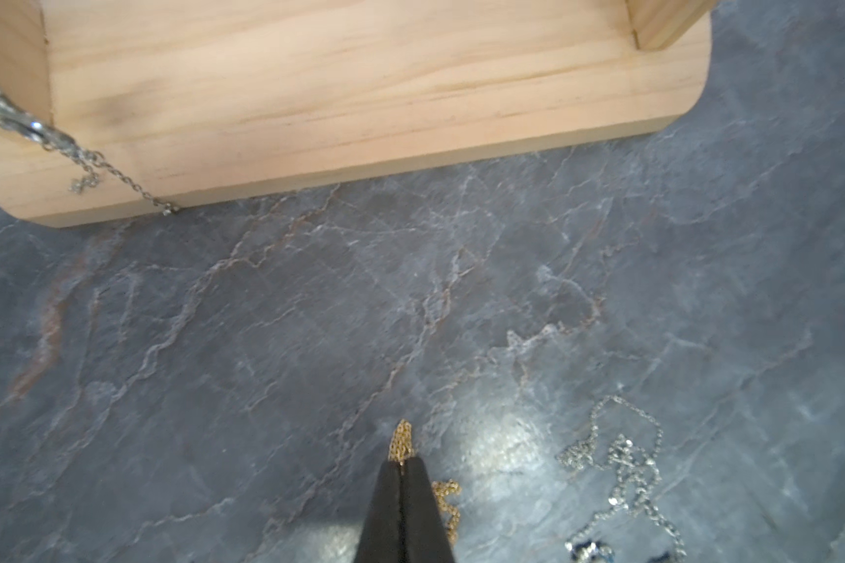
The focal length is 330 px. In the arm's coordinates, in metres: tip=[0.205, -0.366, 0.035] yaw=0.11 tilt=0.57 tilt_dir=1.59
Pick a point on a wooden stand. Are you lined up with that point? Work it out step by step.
Wooden stand: pixel (233, 99)
Where the gripper would land: (391, 452)
Offset right in the image ≈ -0.052 m
Offset up in the image ≈ 0.111 m
Image right, in the arm's axes = (cos(yaw), sin(yaw)) = (cos(0.11), sin(0.11)) = (0.994, 0.110)
Image up, in the arm's axes = (-sin(yaw), cos(yaw)) = (-0.110, 0.994)
Move = offset right × image right + offset up × image up = -0.052 × (0.994, 0.110) + 0.111 × (-0.110, 0.994) = (-0.064, 0.105) m
Target = tip + move = (0.205, -0.366) + (-0.064, 0.105) = (0.141, -0.261) m
Distance to move = √((-0.064)² + 0.105²) = 0.123 m
Lined up (within 0.02 m)? 0.123 ≥ 0.02, so no
